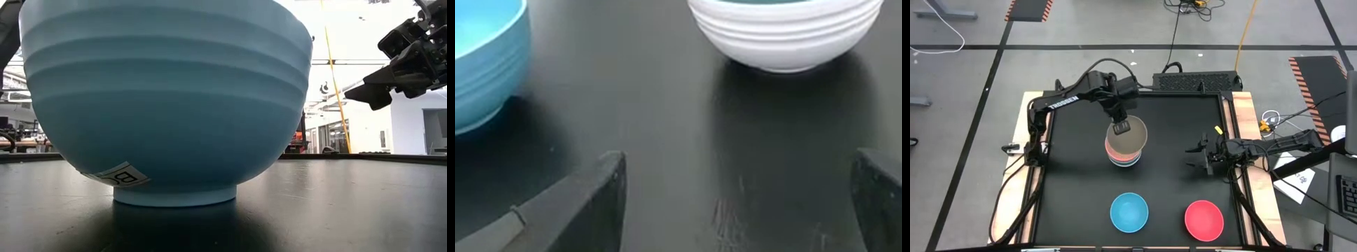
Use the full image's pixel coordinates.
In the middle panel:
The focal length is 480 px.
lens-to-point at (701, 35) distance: 0.431 m
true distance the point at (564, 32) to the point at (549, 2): 0.099 m
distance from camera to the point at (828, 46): 0.299 m
